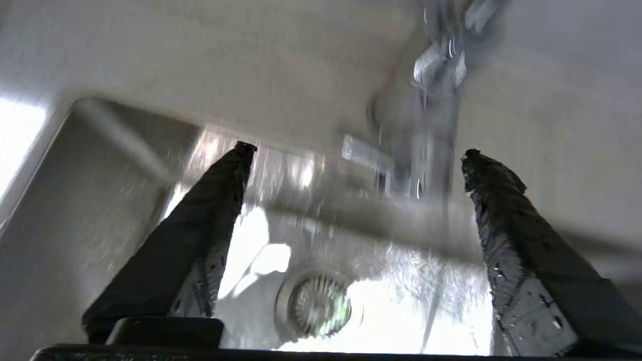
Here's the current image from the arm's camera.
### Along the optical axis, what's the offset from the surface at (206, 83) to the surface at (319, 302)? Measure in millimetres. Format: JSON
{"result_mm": 155}

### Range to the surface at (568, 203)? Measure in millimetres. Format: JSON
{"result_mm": 264}

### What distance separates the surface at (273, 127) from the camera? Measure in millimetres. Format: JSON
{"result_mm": 255}

